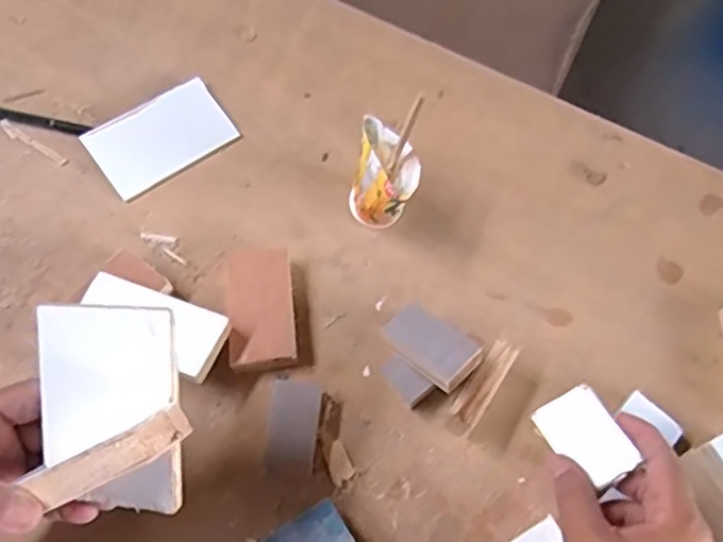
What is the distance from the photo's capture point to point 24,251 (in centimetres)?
49.3

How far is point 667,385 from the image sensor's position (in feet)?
1.539

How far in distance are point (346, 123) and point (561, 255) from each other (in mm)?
197

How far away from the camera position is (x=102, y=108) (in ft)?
1.787

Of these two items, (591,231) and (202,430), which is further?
(591,231)

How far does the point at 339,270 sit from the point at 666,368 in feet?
0.774

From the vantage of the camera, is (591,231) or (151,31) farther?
(151,31)

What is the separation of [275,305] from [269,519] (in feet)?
0.443

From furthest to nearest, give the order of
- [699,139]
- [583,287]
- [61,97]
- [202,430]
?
[699,139] → [61,97] → [583,287] → [202,430]

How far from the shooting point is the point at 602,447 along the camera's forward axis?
38.9 cm

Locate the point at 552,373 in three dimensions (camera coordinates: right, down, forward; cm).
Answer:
(13.0, 7.0, 47.1)

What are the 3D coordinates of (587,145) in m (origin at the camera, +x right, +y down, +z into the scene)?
(0.180, -0.101, 0.552)

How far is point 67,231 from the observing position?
501mm

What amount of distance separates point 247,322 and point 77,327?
0.133 m

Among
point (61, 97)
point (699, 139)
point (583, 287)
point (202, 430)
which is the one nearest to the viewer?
point (202, 430)

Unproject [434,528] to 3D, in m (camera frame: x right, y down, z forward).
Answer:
(0.045, 0.158, 0.425)

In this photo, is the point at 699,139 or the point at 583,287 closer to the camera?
the point at 583,287

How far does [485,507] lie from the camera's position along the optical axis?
16.98 inches

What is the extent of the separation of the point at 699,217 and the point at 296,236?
1.003 feet

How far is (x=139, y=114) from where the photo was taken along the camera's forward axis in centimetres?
53.9

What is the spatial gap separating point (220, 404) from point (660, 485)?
0.869 feet

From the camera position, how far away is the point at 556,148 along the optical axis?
0.550 metres

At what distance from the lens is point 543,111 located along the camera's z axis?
1.864 ft
